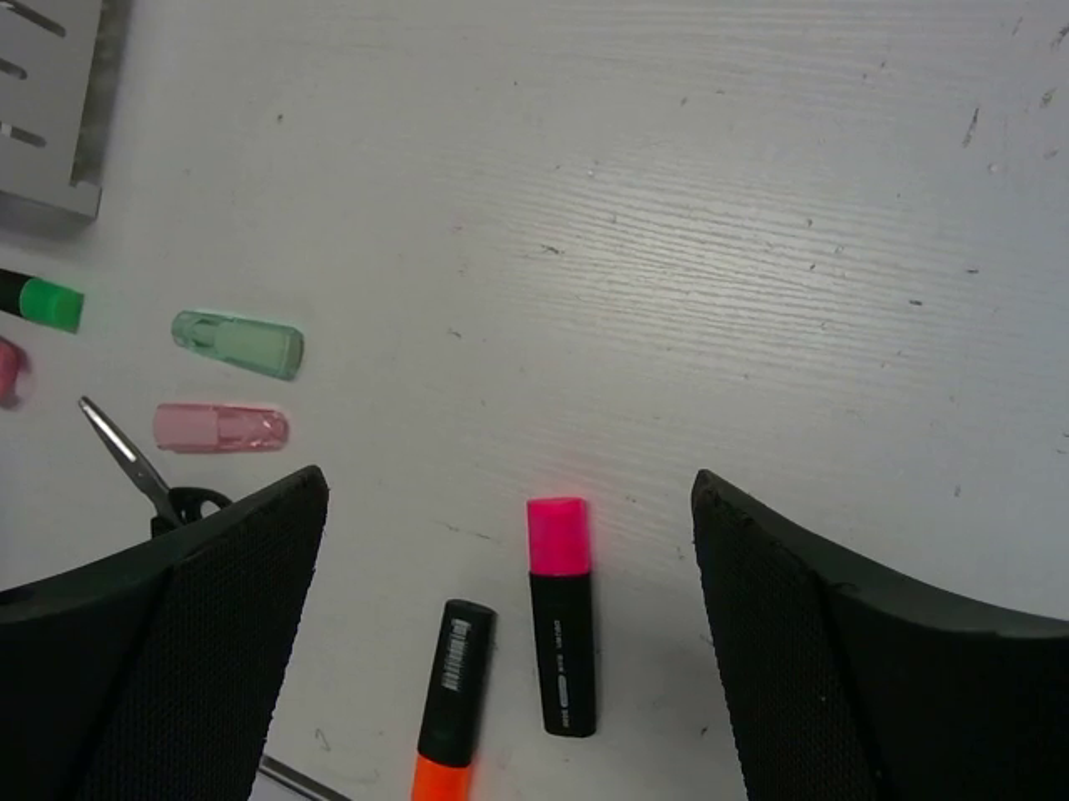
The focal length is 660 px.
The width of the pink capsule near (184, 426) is 25 millimetres.
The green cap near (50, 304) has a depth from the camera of 394 millimetres.
